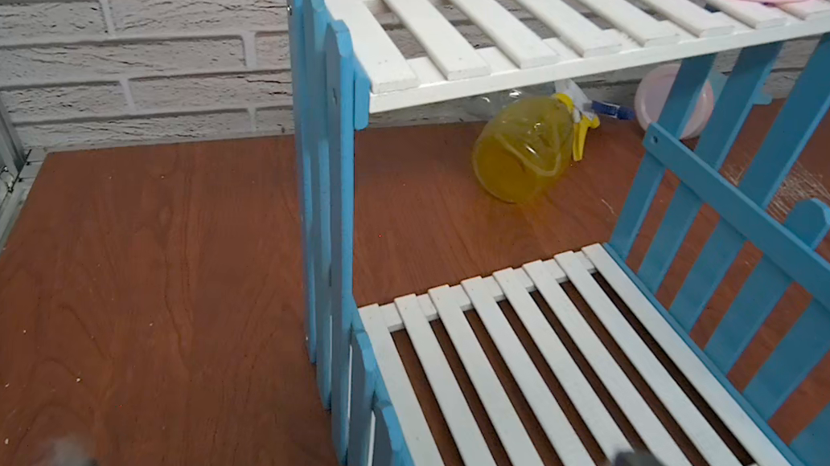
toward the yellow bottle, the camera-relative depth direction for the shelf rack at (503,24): farther
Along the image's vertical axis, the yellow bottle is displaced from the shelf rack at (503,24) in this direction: down.
